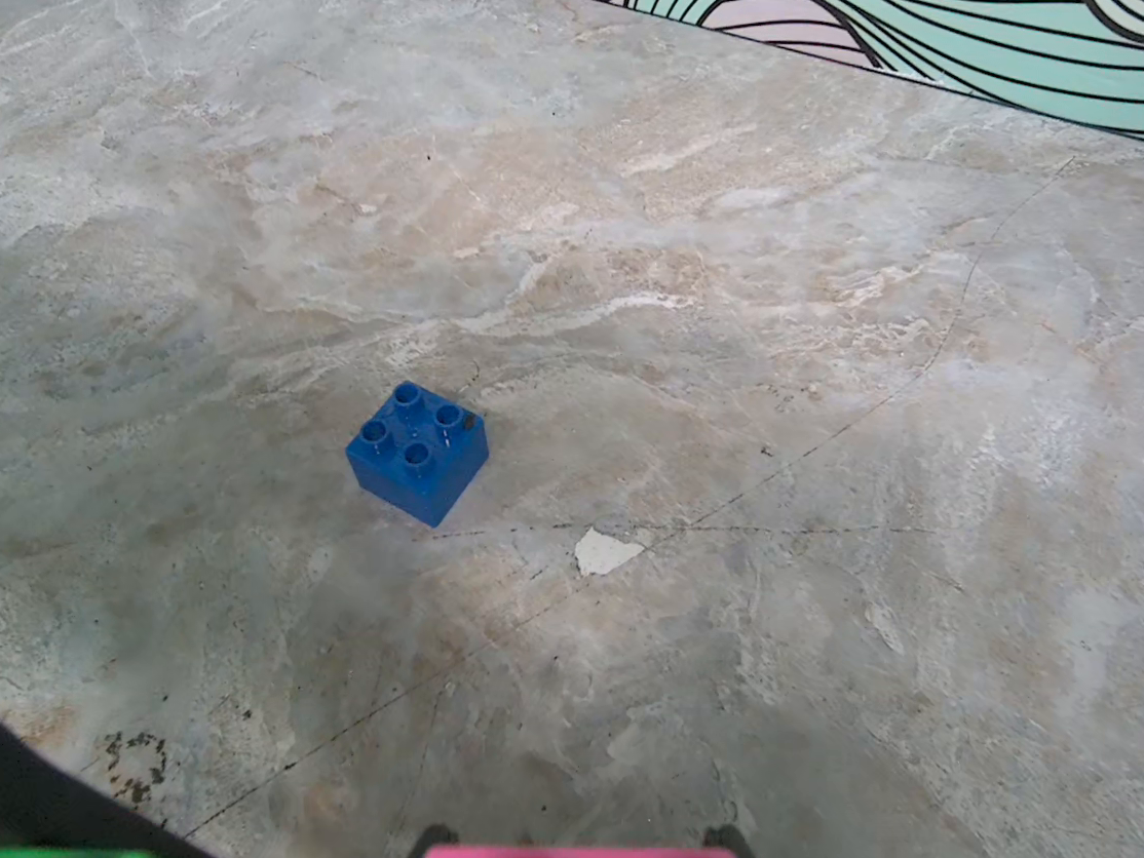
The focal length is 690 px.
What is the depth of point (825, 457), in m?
0.241
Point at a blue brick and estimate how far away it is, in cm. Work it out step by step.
Position in the image: (419, 450)
Endpoints: (383, 499), (453, 402)
Apparent span = √((453 - 383)² + (499 - 402)²) = 120 px
Actual span ≈ 3.6 cm
Distance from the camera = focal length · actual span / apparent span = 690 · 3.6 / 120 = 20.7 cm
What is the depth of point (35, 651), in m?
0.200
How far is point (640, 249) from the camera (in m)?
0.300
